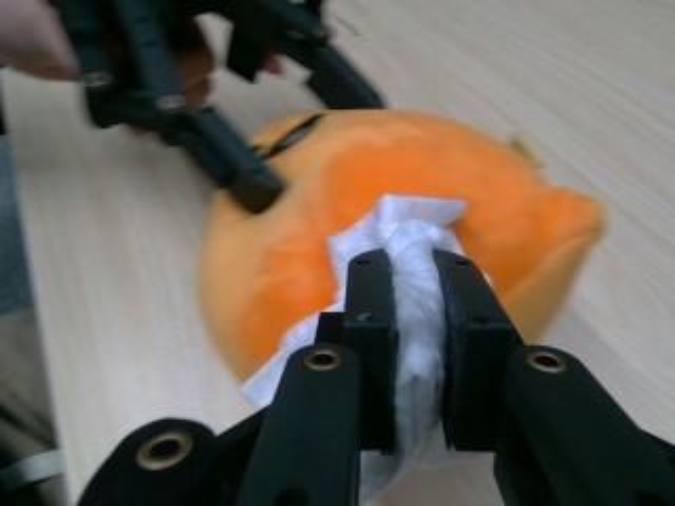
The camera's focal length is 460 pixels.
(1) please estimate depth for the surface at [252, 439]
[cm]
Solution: 6.6 cm.
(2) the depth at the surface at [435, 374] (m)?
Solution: 0.078 m.
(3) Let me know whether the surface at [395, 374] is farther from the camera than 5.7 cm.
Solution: Yes.
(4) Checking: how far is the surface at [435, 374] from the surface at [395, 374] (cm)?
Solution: 0.7 cm.
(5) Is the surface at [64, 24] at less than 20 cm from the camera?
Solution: Yes.
